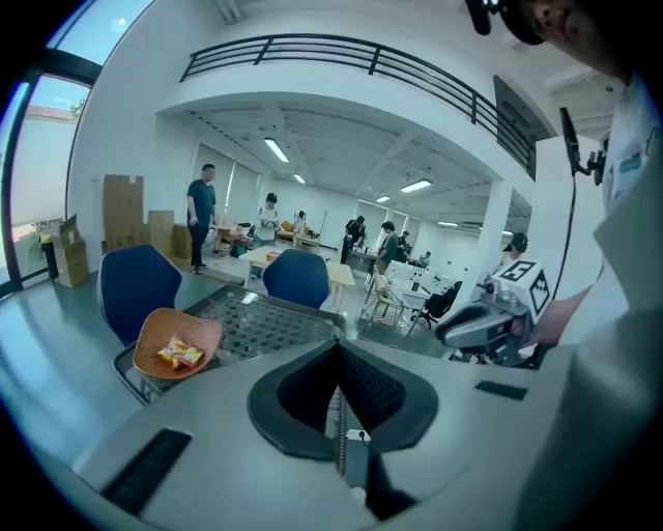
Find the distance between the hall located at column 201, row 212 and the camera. 6.5 feet
